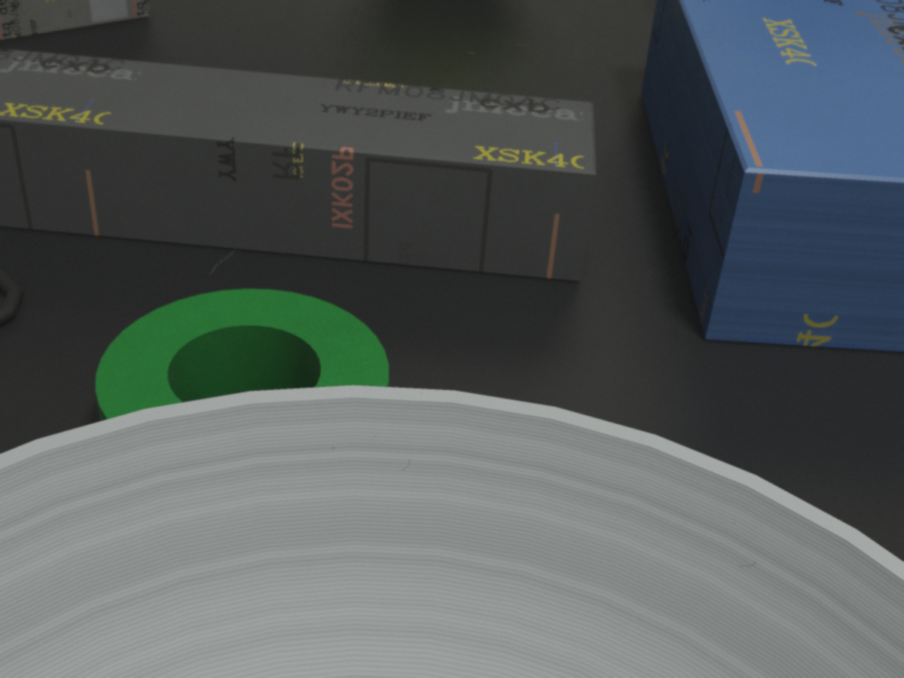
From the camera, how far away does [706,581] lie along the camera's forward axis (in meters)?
0.177

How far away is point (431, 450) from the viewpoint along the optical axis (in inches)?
7.33

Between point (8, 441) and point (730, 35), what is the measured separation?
223 millimetres

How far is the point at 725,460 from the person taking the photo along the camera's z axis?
0.260 m

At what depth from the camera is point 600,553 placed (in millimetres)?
183

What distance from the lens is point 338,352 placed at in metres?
0.252

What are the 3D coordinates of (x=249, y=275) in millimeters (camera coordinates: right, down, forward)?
(-54, -17, 308)

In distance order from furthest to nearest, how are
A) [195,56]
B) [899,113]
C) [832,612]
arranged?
[195,56] → [899,113] → [832,612]

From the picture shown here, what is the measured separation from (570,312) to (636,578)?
13.0cm

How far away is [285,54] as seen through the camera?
0.426 metres

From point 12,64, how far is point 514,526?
8.66 inches

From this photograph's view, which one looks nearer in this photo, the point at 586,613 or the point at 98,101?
the point at 586,613

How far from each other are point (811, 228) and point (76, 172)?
0.188 metres

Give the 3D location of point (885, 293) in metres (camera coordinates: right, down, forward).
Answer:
(0.107, -0.011, 0.286)

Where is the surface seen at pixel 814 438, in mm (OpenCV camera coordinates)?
(84, 23, 268)

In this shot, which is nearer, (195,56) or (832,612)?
(832,612)

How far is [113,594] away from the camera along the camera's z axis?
0.177m

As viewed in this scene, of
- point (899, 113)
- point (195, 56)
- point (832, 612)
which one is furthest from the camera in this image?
point (195, 56)

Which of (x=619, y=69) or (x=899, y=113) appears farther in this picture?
(x=619, y=69)

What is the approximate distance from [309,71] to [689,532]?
0.929 ft

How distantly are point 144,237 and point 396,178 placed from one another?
73 millimetres

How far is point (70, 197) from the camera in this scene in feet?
1.022

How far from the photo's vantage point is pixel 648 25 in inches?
18.60
